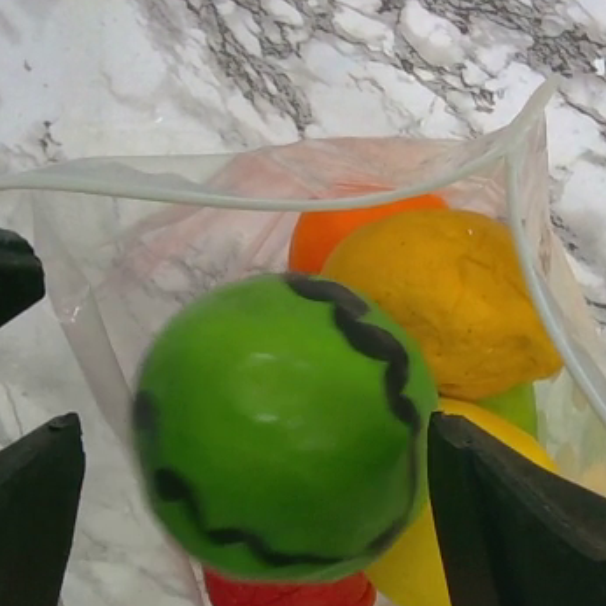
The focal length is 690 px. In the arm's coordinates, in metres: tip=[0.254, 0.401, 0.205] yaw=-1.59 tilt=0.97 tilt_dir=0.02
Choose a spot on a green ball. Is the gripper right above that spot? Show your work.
Green ball: pixel (286, 403)
Spot straight below the gripper: (259, 432)
Gap right in the image ≈ 0.006 m
Gap up in the image ≈ 0.006 m
Image right, in the arm's axes = (cos(yaw), sin(yaw)) = (cos(-1.59), sin(-1.59)) = (-0.019, -1.000)
Image up, in the arm's axes = (-sin(yaw), cos(yaw)) = (1.000, -0.019)
Move = gap right × image right + gap up × image up = 0.006 × (-0.019, -1.000) + 0.006 × (1.000, -0.019) = (0.006, -0.006) m
Goal = tip + move = (0.254, 0.401) + (0.006, -0.006) = (0.260, 0.395) m
Distance to move = √(0.006² + (-0.006)²) = 0.008 m
Lined up (within 0.02 m)? 0.008 < 0.02, so yes
